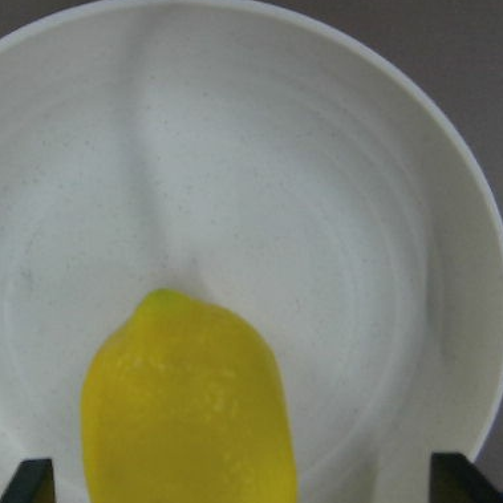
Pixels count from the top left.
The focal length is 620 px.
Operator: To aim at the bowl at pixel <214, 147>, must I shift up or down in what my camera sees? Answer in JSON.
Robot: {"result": "up"}
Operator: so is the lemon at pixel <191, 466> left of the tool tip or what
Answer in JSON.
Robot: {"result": true}
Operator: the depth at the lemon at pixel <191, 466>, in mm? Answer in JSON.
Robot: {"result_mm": 155}
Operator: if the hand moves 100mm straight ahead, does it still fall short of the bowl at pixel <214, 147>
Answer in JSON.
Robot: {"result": false}
